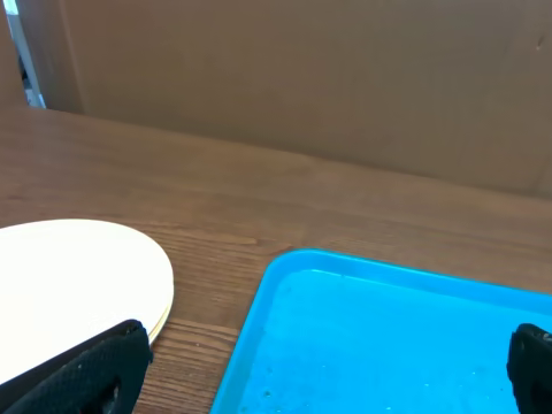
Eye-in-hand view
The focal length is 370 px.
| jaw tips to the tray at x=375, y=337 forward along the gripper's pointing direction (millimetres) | 157 |
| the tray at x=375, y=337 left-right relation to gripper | right |
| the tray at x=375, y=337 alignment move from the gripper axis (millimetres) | 38 to the right, 157 down |
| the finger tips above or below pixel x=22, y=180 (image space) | below |
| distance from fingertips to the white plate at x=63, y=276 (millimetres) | 304 |
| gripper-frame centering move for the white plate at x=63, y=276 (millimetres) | 219 to the left, 113 down |
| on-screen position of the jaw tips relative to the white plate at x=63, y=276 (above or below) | below |
